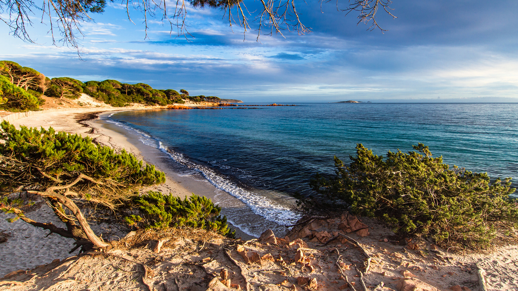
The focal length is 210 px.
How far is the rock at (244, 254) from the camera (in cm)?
424.6
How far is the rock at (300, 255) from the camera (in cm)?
412.1
